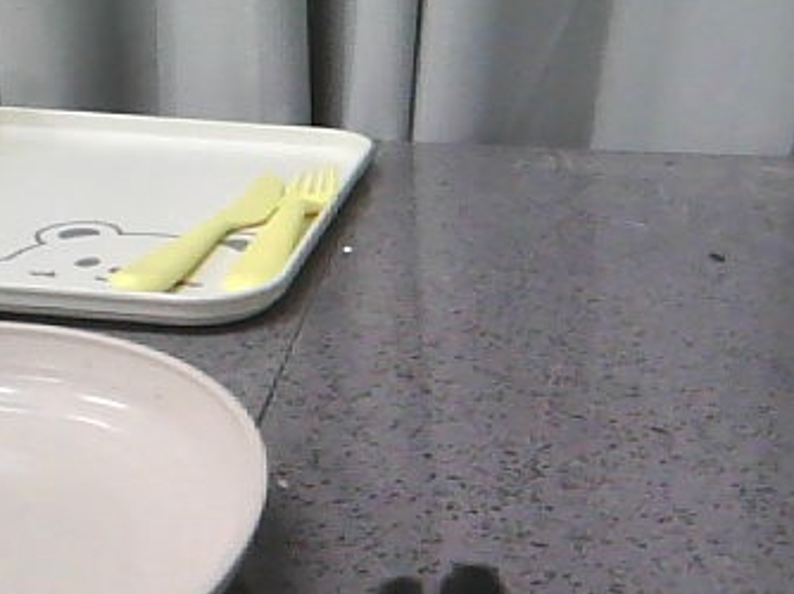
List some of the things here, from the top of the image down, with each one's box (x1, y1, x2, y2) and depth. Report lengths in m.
- yellow plastic utensil: [223, 169, 340, 292]; 0.478 m
- yellow plastic utensil: [109, 176, 285, 292]; 0.457 m

